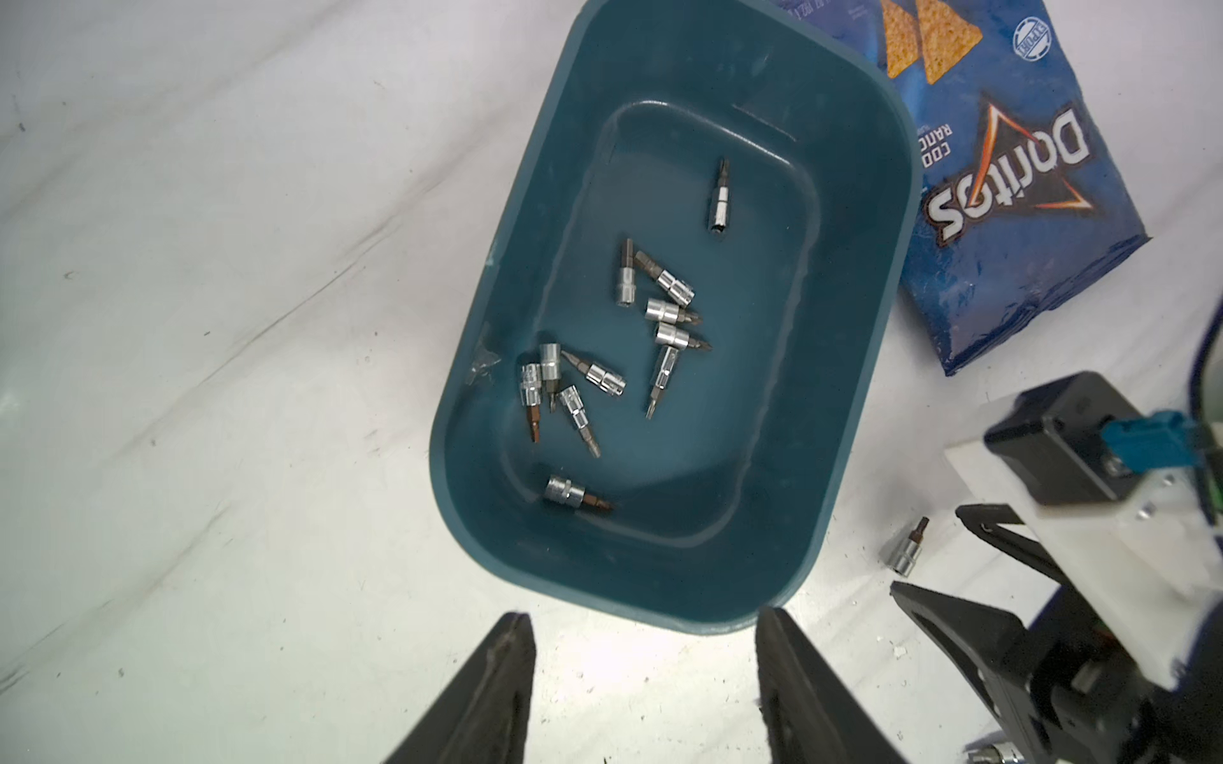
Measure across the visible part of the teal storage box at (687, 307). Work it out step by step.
True span ~ 16.6 cm
Opposite edges: (491, 249), (873, 363)
Span in the image = sqrt((873 - 491)**2 + (363 - 249)**2) = 399 px
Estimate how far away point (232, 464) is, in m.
0.201
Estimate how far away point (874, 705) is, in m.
0.258
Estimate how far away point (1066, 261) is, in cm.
25.9
